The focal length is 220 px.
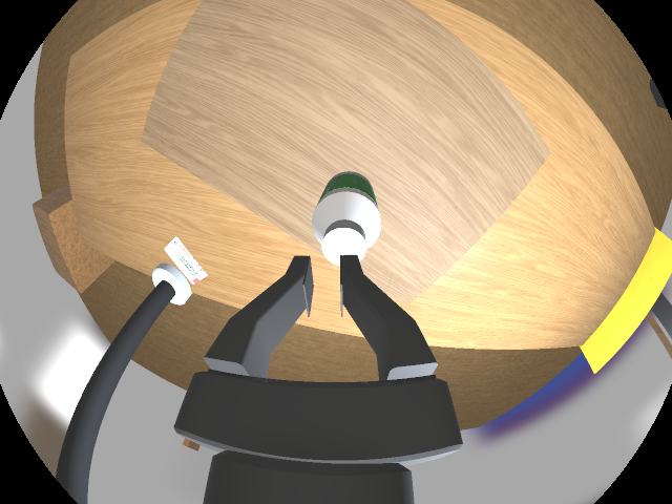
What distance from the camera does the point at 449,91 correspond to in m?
0.175

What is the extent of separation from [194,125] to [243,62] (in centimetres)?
9.9

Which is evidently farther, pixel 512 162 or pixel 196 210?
pixel 196 210

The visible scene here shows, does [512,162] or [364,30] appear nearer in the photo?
[364,30]

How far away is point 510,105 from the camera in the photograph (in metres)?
0.166

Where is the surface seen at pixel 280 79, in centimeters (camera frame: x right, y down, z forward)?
(-5.9, -18.4, 18.5)

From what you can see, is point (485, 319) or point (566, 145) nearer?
point (566, 145)

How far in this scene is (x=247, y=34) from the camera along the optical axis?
0.498ft

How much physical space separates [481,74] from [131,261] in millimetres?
675

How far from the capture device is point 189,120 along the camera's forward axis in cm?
20.7

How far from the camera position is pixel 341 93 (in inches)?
7.54

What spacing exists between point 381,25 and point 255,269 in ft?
1.164

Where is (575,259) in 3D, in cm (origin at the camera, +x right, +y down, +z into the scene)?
(46.8, 1.5, 25.7)

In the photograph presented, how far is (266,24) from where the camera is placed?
146 millimetres

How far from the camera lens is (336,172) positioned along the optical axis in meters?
0.238

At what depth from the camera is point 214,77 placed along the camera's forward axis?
17.9 cm

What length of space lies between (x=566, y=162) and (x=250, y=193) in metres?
0.449
